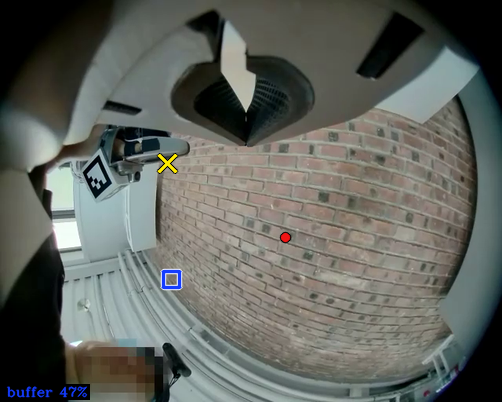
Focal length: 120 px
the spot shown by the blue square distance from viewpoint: 108.4 cm
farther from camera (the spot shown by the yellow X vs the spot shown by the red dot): The spot shown by the yellow X
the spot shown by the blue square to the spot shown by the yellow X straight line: 128.1 cm
